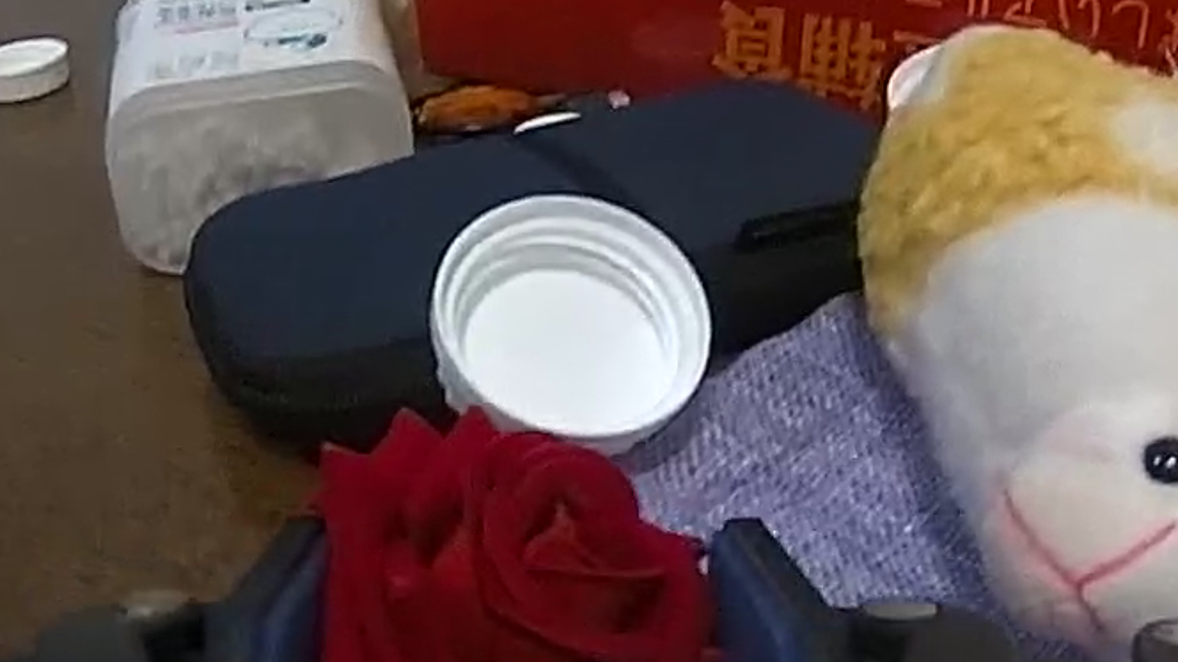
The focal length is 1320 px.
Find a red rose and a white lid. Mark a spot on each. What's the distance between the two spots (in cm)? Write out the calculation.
Red rose: pixel (506, 552), depth ≈ 12.9 cm
White lid: pixel (568, 313), depth ≈ 19.6 cm
Difference across the image ≈ 2.2 cm
Depth difference = 19.6 - 12.9 = 6.7 cm
Total distance = √(difference across the image² + depth difference²) = √(2.2² + 6.7²) = 7.1 cm
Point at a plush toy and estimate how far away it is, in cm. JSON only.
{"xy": [1145, 355], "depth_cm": 14.9}
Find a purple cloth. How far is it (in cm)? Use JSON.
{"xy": [808, 446], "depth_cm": 20.5}
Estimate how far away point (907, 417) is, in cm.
21.0
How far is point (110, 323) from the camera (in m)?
0.258
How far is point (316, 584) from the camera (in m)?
0.120
